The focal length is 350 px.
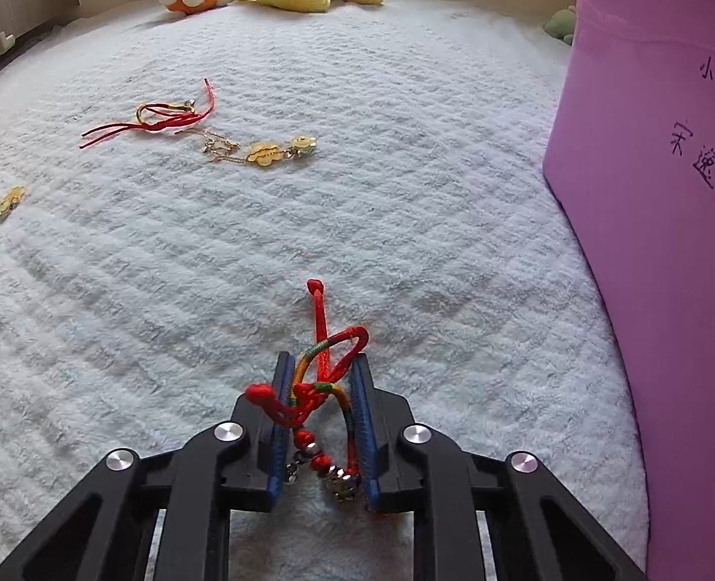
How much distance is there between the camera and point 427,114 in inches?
9.26

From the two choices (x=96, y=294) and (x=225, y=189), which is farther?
(x=225, y=189)

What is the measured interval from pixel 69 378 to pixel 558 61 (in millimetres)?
751

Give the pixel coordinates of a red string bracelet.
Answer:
(165, 120)

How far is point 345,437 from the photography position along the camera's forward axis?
0.355 ft

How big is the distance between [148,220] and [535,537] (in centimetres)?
18.9

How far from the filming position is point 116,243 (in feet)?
0.452

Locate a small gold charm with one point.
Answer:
(9, 200)

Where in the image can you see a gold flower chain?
[262, 151]

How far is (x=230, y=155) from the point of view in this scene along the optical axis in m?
0.183

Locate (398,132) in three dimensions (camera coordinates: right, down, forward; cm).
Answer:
(2.9, -10.3, 21.3)

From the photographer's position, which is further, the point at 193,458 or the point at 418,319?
the point at 418,319

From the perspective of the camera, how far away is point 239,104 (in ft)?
0.724

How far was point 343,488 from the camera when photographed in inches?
3.73

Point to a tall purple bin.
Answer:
(662, 240)

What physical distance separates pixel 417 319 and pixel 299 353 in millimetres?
47

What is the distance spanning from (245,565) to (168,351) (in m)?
0.080

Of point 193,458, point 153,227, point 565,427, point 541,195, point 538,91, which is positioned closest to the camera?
point 193,458

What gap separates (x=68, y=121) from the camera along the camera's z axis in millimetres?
206

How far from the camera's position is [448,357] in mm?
128

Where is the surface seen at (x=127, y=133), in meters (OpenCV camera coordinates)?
(-0.161, -0.113, 0.193)
